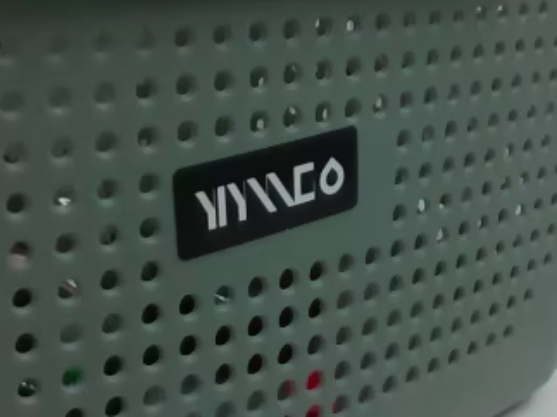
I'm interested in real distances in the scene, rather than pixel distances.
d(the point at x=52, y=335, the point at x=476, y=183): 14.2 cm
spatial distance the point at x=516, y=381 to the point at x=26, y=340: 19.6 cm
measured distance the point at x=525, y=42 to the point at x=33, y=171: 16.2 cm
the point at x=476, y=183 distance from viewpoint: 31.0 cm
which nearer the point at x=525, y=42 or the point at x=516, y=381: The point at x=525, y=42
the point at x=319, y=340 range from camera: 27.9 cm
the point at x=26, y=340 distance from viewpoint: 21.9 cm
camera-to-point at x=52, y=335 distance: 22.3 cm
